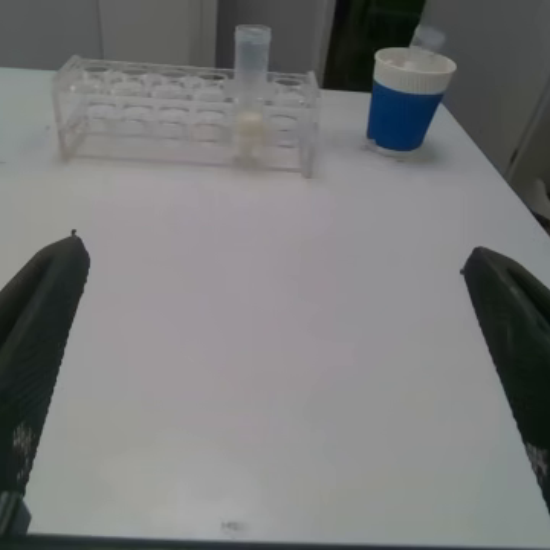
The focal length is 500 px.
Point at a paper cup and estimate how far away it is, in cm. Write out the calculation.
Pixel: (413, 74)
Endpoints: (404, 154), (417, 51)
Size in the image = sqrt((417 - 404)**2 + (154 - 51)**2) = 104 px
Physical size ~ 10.0 cm
Depth = focal length * physical size / size in the image = 500 * 10.0 / 104 = 48.1 cm
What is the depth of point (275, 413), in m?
0.27
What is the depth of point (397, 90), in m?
0.47
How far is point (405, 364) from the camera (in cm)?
29.9
